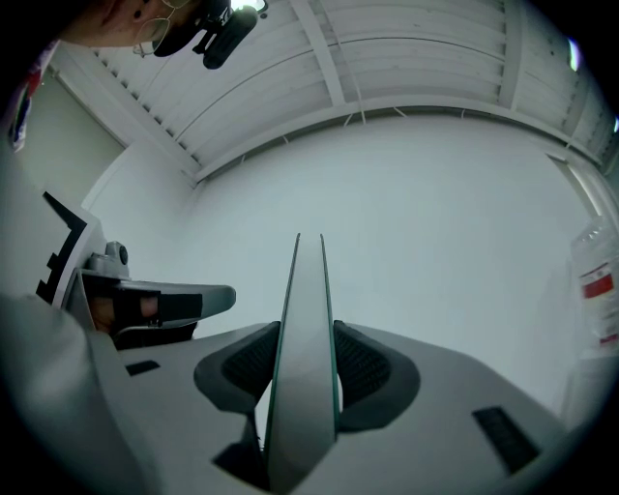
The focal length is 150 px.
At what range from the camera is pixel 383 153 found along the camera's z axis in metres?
0.71

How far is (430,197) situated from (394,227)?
238 mm

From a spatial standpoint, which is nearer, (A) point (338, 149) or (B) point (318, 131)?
(A) point (338, 149)

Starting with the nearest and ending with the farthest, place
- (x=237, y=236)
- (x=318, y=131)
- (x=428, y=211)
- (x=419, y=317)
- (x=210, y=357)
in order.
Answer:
1. (x=210, y=357)
2. (x=419, y=317)
3. (x=428, y=211)
4. (x=237, y=236)
5. (x=318, y=131)

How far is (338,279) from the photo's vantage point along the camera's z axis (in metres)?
0.50

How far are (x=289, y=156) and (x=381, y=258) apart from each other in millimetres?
1037

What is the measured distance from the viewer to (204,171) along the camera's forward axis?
1.41 metres

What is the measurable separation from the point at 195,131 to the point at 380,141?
1863mm

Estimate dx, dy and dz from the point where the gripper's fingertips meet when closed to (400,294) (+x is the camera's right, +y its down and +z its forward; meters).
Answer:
(0.293, 0.092, 0.299)

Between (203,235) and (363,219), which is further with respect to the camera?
(203,235)

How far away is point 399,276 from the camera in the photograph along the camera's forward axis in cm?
43.1

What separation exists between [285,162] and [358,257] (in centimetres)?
91.6

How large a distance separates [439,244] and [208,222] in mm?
1421

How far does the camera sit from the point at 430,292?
37.0 cm

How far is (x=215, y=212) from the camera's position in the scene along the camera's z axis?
1058 mm

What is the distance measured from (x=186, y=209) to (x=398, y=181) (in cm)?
198.1

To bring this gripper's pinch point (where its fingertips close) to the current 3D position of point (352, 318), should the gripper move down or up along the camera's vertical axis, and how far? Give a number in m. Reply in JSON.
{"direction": "down", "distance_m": 0.170}

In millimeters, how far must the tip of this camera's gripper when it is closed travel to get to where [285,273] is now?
492

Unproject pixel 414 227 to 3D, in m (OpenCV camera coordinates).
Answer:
(0.393, -0.078, 0.479)

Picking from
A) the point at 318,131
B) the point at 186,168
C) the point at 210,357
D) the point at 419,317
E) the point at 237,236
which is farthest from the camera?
the point at 186,168

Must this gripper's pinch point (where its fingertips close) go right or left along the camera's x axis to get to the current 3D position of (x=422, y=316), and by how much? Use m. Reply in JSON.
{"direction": "right", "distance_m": 0.344}

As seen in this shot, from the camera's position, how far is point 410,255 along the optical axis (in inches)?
17.48

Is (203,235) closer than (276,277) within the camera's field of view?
No

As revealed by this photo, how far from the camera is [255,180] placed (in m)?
1.04

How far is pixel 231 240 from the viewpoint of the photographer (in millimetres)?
809

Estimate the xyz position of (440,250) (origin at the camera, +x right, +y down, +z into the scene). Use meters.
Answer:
(0.453, 0.009, 0.408)

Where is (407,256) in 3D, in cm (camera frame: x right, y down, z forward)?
(33.5, 2.8, 44.7)
